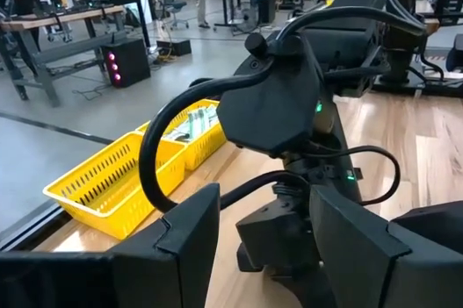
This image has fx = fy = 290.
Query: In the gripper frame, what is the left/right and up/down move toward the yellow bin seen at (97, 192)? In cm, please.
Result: 21.7 cm left and 13.4 cm down
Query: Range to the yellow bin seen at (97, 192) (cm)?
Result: 40.1 cm
